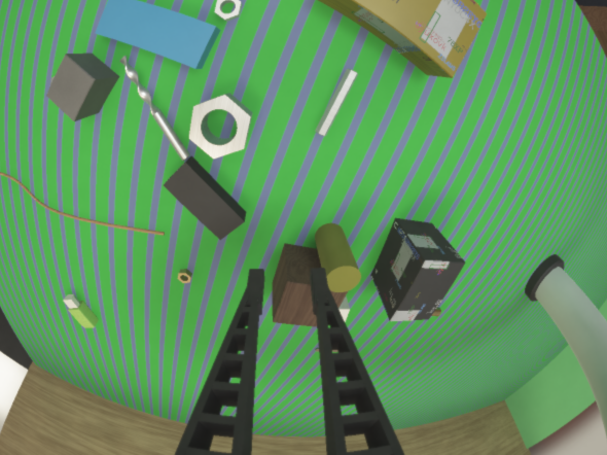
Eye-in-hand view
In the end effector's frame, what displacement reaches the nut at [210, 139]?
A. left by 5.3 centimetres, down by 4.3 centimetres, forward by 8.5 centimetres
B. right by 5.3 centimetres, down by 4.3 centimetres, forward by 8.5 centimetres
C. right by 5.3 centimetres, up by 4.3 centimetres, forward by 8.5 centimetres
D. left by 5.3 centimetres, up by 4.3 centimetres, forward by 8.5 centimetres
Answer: D
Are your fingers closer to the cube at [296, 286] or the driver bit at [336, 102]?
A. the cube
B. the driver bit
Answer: A
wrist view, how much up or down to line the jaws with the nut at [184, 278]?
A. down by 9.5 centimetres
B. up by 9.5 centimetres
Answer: A
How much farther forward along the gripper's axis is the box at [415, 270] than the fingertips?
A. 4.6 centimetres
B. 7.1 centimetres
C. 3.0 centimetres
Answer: A
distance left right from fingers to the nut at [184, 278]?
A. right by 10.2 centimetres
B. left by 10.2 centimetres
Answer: B
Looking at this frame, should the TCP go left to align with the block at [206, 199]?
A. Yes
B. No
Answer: A
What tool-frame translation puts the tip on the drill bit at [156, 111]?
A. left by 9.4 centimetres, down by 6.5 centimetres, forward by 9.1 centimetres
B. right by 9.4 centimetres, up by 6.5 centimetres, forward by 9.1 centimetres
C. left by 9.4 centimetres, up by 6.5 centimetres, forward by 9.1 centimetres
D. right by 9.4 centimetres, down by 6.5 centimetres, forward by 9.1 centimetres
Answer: C
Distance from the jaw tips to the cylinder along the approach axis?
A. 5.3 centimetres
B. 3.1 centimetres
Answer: A
